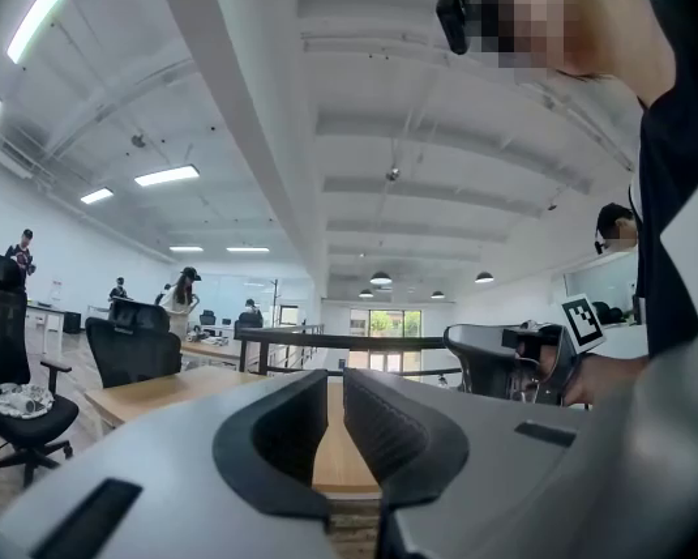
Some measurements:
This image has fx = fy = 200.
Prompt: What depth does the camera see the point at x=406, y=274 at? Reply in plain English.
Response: About 7.33 m from the camera.

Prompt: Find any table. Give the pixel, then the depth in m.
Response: x=166, y=391, 0.59 m

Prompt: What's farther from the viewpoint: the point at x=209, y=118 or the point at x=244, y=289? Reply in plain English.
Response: Farther: the point at x=244, y=289

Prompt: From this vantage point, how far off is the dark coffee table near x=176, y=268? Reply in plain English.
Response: I can't see the dark coffee table here.

